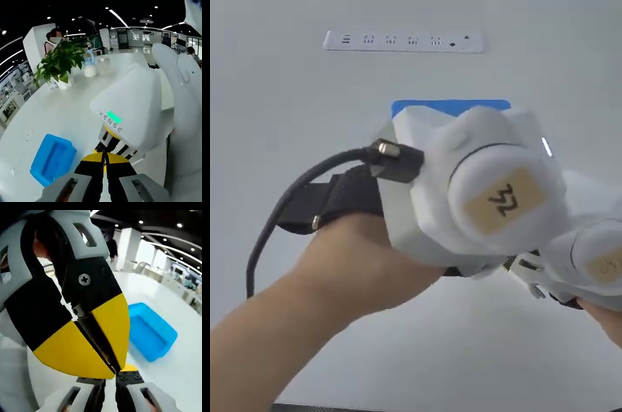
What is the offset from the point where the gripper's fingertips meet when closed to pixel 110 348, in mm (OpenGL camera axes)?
(-12, 46, 68)

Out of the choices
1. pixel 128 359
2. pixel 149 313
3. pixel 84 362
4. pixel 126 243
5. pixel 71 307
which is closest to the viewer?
pixel 84 362

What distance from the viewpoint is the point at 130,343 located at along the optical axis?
21.7 centimetres

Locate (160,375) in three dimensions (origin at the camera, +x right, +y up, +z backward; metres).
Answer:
(0.145, -0.160, -0.141)

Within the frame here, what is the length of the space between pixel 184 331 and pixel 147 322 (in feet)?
0.774

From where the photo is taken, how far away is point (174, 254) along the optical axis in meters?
2.782

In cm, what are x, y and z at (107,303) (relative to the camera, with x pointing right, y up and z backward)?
(0.3, 0.4, -4.5)

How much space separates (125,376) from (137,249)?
3.962 meters

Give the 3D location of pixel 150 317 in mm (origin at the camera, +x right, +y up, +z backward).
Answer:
(166, -19, -267)

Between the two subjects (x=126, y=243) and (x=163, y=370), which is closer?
(x=163, y=370)

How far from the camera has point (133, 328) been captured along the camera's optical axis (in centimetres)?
21.1

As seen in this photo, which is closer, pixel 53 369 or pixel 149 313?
pixel 53 369

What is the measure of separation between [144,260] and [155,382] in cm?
455.4

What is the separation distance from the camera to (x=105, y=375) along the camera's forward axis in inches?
2.15

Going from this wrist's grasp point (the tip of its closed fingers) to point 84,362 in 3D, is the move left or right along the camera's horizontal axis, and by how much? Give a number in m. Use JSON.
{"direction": "left", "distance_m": 0.027}

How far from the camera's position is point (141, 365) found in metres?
0.167

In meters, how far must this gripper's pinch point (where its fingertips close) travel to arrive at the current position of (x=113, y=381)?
0.076

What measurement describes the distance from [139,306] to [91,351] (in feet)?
0.944

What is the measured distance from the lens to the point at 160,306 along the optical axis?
406 mm

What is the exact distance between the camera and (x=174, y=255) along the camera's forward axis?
2881 millimetres

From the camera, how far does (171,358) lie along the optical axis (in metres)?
0.174

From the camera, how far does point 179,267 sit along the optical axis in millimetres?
2885

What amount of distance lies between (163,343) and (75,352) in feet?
0.926

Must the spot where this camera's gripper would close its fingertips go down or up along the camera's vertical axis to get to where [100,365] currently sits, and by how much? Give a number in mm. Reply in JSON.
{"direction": "up", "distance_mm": 34}

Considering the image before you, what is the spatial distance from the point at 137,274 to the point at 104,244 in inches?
40.07

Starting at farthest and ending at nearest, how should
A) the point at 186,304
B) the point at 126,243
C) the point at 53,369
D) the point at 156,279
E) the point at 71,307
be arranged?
the point at 126,243
the point at 156,279
the point at 186,304
the point at 71,307
the point at 53,369

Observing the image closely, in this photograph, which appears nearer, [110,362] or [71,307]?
[110,362]
